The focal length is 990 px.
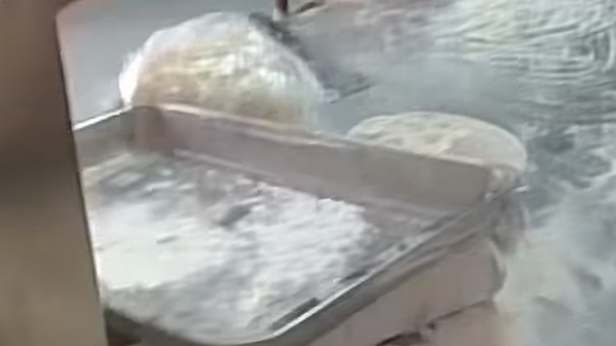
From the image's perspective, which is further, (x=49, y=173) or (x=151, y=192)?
(x=151, y=192)

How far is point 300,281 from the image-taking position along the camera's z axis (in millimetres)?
760

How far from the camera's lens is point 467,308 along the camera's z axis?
80.6cm

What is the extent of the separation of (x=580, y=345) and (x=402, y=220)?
0.178m

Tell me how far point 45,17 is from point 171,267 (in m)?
0.356

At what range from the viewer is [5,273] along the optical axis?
0.520m

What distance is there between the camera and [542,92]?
116.2cm

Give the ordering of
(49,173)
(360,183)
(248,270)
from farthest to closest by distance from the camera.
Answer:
(360,183) → (248,270) → (49,173)

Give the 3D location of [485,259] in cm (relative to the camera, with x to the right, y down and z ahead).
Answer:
(14.3, 7.0, 79.8)

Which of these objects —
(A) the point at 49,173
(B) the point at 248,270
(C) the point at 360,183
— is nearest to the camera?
(A) the point at 49,173

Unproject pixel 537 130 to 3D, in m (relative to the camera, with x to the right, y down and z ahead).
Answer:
(0.244, -0.044, 1.067)

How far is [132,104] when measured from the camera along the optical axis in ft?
3.611

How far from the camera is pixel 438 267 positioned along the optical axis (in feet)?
2.558

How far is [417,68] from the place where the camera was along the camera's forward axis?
1229mm

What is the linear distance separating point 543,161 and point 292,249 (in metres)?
0.323

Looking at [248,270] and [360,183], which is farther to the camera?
[360,183]

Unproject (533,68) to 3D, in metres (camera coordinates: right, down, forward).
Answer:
(0.275, -0.126, 1.227)

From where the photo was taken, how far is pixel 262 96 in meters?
1.078

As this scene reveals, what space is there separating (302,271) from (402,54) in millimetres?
557

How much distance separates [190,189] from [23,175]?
44.8cm

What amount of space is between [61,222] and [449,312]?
14.53 inches

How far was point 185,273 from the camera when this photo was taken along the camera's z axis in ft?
2.610
